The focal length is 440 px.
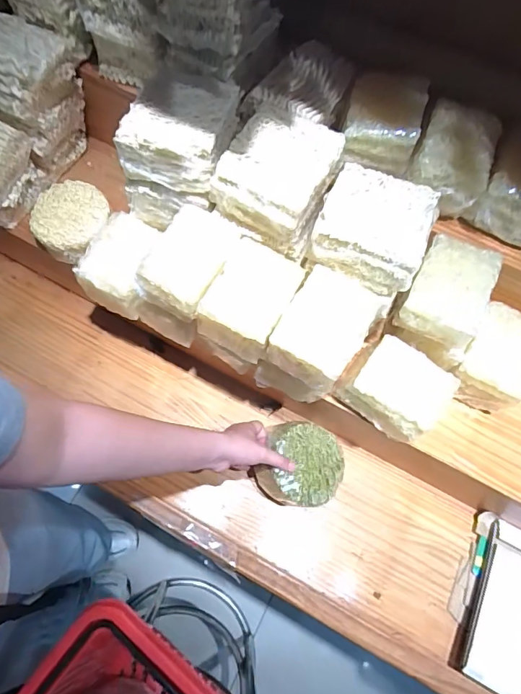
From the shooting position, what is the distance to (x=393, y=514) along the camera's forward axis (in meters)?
0.71

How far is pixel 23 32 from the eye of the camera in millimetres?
560

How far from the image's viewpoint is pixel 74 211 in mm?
631

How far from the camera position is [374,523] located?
700mm

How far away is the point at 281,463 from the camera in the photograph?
1.940 feet

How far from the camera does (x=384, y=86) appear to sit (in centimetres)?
56.5

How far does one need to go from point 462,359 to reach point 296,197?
30.2 cm

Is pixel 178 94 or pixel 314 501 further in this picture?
pixel 314 501

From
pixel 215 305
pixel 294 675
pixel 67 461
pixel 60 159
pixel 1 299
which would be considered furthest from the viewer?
pixel 294 675

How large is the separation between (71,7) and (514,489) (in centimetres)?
86.9

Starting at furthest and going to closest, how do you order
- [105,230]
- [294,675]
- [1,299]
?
[294,675] → [1,299] → [105,230]

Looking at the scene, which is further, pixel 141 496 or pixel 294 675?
pixel 294 675

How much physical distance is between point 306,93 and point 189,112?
0.500 feet

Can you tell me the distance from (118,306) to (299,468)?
338 millimetres

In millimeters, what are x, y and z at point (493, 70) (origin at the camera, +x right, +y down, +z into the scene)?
(335, -400, 662)

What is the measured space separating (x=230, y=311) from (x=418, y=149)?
0.30 metres

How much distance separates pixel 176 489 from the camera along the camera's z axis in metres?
0.68

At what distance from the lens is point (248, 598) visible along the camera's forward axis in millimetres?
1206

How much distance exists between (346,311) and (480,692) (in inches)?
21.15

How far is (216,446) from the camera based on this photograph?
1.706 feet

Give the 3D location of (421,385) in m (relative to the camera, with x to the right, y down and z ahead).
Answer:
(0.197, 0.048, 0.557)

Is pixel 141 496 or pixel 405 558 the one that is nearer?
pixel 141 496

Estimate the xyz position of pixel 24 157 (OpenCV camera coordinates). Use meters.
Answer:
(-0.344, -0.275, 0.613)
